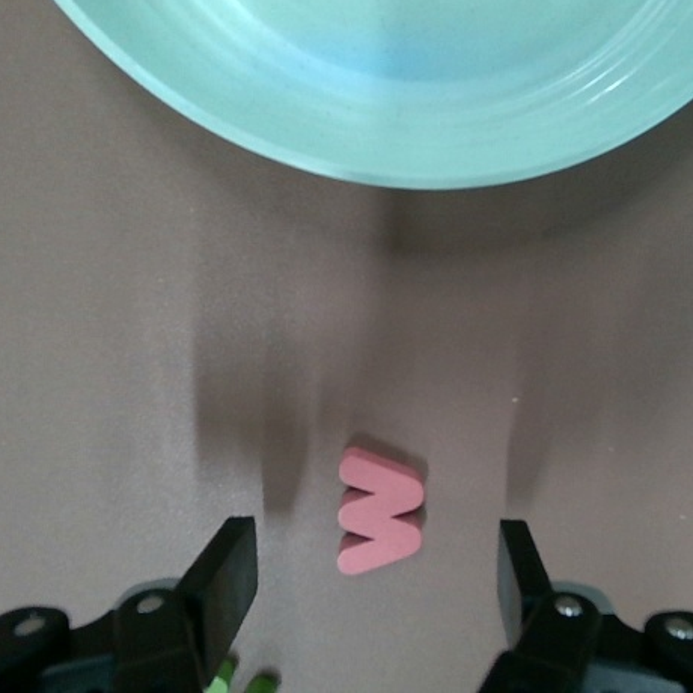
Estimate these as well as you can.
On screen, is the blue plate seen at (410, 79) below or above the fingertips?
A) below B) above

B

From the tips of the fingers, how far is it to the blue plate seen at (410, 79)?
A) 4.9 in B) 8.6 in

A

